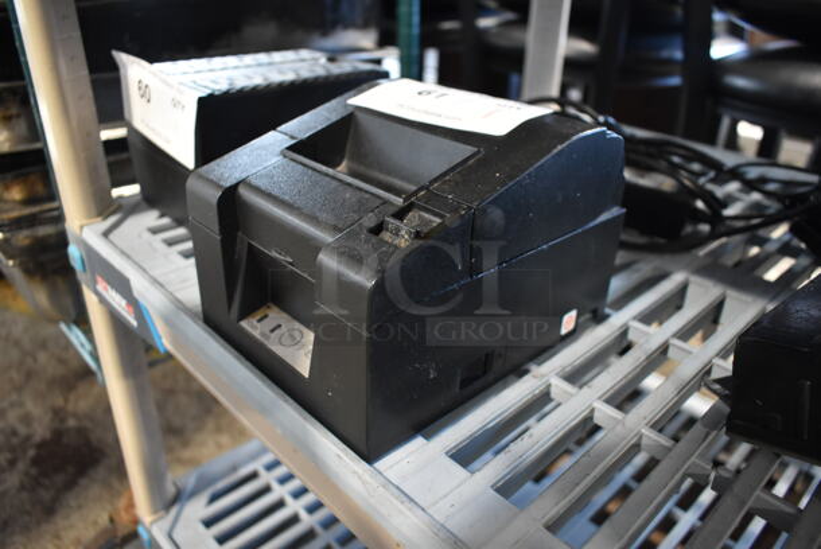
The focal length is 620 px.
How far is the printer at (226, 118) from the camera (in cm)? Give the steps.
Endpoints: (120, 78), (388, 75)
Physical span: about 21.6 cm
Apparent span = sqrt((388 - 120)^2 + (78 - 75)^2) = 268 px
Depth = focal length * physical span / apparent span = 620 * 21.6 / 268 = 50.0 cm
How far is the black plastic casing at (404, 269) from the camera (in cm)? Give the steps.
Endpoints: (189, 228), (622, 228)
Physical span: about 24.0 cm
Apparent span = 622 - 189 = 433 px
Depth = focal length * physical span / apparent span = 620 * 24.0 / 433 = 34.4 cm
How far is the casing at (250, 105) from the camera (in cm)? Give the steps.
Endpoints: (119, 76), (387, 74)
Physical span: about 21.6 cm
Apparent span = sqrt((387 - 119)^2 + (76 - 74)^2) = 268 px
Depth = focal length * physical span / apparent span = 620 * 21.6 / 268 = 50.0 cm
